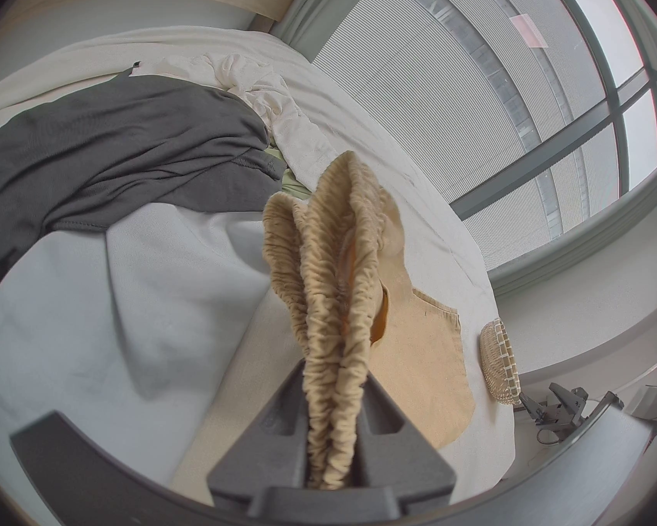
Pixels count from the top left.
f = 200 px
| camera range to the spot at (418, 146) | 105.3 cm |
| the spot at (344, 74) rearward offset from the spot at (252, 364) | 66.3 cm |
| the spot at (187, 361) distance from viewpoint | 10.6 cm |
